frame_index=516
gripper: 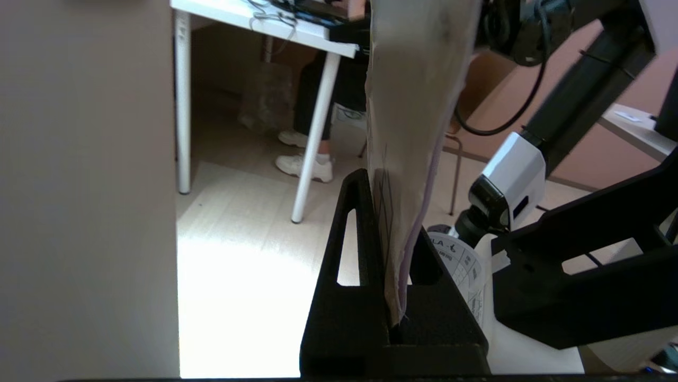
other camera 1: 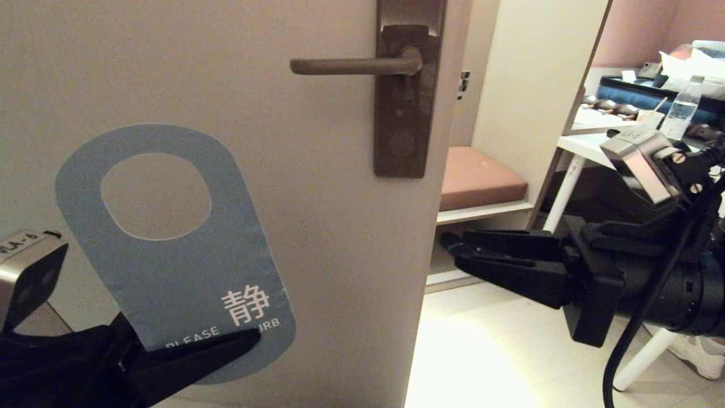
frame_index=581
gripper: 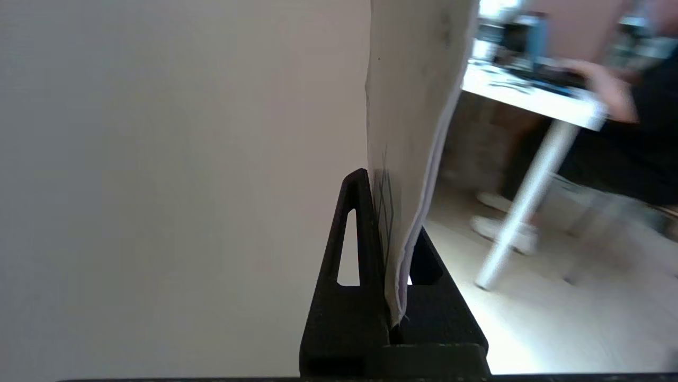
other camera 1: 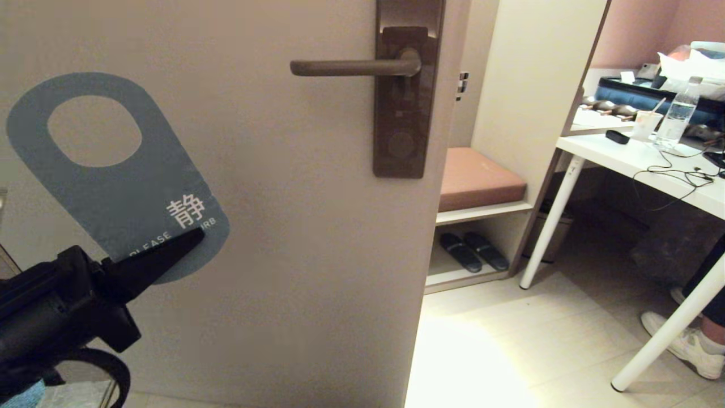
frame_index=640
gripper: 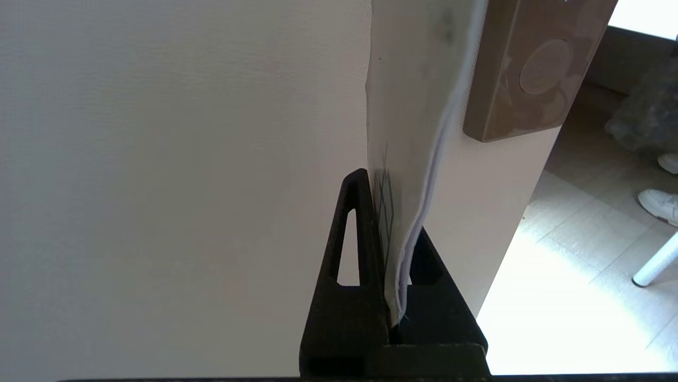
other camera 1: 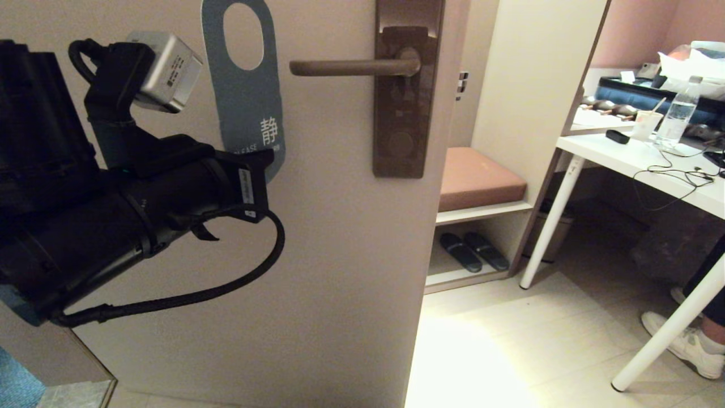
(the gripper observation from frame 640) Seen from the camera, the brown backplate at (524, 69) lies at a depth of 21 centimetres.
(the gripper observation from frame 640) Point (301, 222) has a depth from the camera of 29 centimetres.
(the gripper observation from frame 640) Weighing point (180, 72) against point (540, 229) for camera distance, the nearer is point (180, 72).
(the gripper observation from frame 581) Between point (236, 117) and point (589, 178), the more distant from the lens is point (589, 178).
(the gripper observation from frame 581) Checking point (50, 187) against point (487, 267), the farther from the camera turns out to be point (487, 267).
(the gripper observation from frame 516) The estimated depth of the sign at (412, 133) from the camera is 7 centimetres.
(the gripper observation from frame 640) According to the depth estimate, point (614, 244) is 117 centimetres from the camera.
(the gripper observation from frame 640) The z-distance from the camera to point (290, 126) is 23 centimetres.
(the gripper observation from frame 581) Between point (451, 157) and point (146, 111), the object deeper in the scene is point (451, 157).
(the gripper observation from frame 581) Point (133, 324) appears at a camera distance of 32 centimetres.
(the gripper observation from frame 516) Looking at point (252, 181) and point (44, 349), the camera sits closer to point (44, 349).
